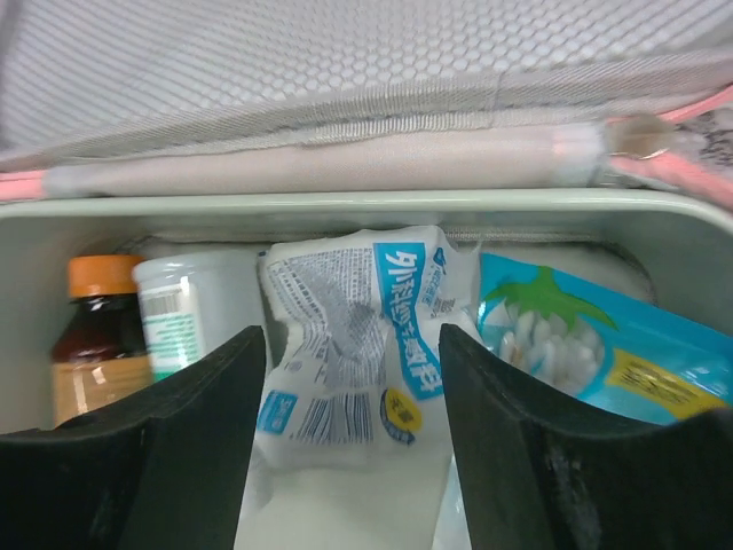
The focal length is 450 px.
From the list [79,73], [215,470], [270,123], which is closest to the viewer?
[215,470]

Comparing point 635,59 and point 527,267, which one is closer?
point 635,59

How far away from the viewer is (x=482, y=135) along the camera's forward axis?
0.110 metres

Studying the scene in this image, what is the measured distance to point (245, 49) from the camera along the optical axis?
130 millimetres

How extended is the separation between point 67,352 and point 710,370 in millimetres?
214

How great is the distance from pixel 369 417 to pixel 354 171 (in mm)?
81

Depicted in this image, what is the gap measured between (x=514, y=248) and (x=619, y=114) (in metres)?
0.083

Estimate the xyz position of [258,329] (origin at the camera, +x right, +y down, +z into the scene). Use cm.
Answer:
(-3.5, 1.6, 14.1)

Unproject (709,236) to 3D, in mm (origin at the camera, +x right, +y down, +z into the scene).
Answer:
(83, -10, 108)

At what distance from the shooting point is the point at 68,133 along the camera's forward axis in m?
0.137

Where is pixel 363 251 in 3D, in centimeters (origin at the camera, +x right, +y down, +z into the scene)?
(-0.2, -0.9, 15.2)

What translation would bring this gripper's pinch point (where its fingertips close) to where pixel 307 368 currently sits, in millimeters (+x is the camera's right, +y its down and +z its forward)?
(-16, 12, 9)

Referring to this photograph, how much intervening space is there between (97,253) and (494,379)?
0.169 m

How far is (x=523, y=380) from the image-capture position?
0.094 m

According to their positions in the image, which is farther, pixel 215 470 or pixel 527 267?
pixel 527 267

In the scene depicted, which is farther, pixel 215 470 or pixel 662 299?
pixel 662 299

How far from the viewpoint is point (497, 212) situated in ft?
0.384

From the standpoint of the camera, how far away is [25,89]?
152 millimetres

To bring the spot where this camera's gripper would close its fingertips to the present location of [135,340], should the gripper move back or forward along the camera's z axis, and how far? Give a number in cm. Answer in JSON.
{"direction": "forward", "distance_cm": 2.6}

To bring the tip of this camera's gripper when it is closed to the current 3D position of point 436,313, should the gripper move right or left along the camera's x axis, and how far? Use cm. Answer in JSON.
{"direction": "right", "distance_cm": 3.0}

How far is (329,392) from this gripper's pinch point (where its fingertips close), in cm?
2.1

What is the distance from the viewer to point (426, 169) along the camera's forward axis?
113 mm

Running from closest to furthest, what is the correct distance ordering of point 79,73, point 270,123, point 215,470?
point 215,470
point 270,123
point 79,73

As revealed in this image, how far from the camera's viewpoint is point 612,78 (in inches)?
4.02

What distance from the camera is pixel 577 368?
5.56 inches

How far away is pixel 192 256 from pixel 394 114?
0.291 ft

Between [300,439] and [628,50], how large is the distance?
0.468ft
